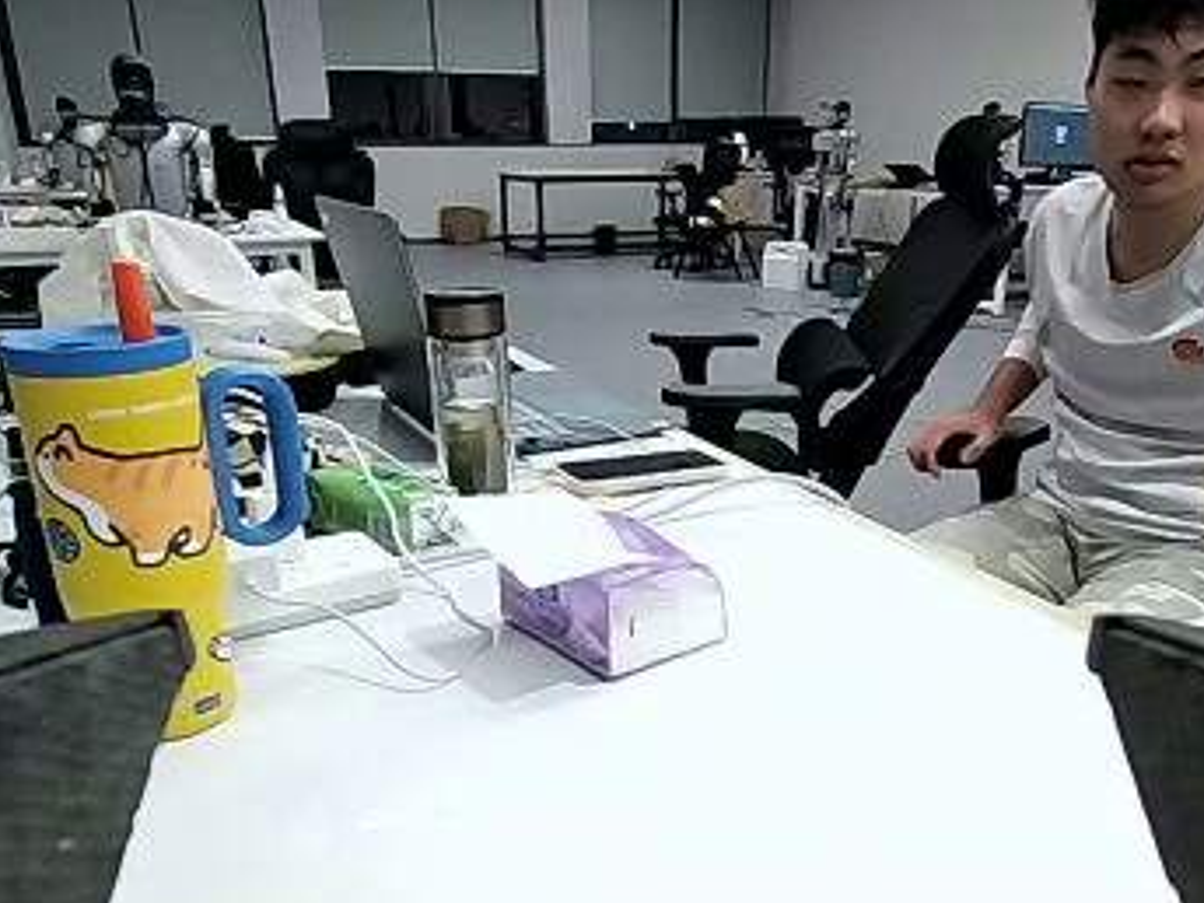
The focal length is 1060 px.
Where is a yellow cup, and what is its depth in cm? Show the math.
Pixel: (124, 428)
Edges: (137, 346), (230, 716)
Size in the image = √((230 − 137)² + (716 − 346)²) = 382 px
Actual size ≈ 18.0 cm
Depth = focal length × actual size ÷ size in the image = 1060 × 18.0 ÷ 382 = 49.9 cm
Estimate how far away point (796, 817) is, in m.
0.447
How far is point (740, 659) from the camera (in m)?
0.578
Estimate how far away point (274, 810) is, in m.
0.457
